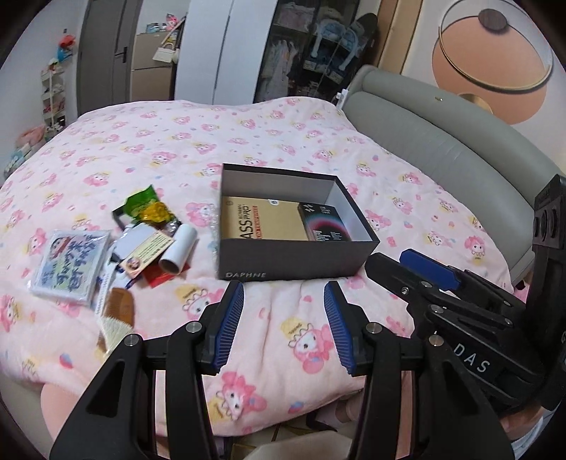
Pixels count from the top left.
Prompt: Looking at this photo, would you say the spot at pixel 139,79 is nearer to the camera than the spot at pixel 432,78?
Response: No

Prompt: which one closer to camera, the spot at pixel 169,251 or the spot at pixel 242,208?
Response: Between the spot at pixel 242,208 and the spot at pixel 169,251, the nearer to the camera turns out to be the spot at pixel 169,251.

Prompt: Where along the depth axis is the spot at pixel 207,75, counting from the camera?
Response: The distance from the camera to the spot at pixel 207,75 comes out to 153.7 centimetres.

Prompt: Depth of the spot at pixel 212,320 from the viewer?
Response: The camera is separated from the spot at pixel 212,320 by 8.3 centimetres.

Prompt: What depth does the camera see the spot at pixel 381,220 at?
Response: The distance from the camera to the spot at pixel 381,220 comes out to 56.2 centimetres.

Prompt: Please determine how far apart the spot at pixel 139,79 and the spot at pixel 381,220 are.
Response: The straight-line distance between the spot at pixel 139,79 and the spot at pixel 381,220 is 234.6 centimetres.

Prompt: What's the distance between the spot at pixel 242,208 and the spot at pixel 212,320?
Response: The direct distance between the spot at pixel 242,208 and the spot at pixel 212,320 works out to 41.8 centimetres.

